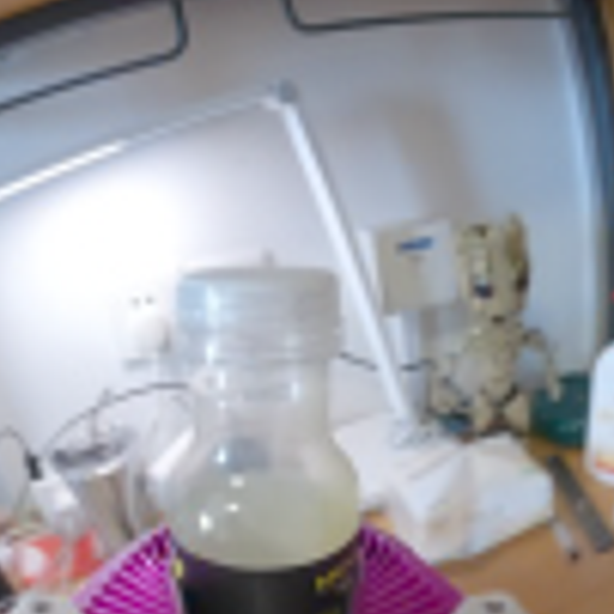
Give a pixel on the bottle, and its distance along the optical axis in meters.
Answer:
(264, 544), 0.096 meters

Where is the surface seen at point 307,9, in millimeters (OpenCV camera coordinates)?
(6, -308, 490)

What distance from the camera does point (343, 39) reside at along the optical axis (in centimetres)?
50.5

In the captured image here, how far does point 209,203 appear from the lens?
52.7 cm

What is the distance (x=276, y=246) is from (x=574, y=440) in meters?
0.38

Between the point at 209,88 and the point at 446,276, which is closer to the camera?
the point at 209,88

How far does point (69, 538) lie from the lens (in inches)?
19.29

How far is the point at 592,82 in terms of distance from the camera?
0.52 meters

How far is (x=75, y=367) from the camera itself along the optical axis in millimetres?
547

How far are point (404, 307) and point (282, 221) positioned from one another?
0.15m

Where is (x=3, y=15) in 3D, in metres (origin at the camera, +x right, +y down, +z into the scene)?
(-0.231, -0.231, 0.317)

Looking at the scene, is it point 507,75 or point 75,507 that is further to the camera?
point 507,75

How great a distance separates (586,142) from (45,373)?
69.6 centimetres

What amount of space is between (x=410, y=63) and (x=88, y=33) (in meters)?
0.34

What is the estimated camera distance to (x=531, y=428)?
549mm

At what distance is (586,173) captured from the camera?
1.910 ft

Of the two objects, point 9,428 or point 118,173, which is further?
point 9,428

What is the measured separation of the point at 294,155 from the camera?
52.9cm
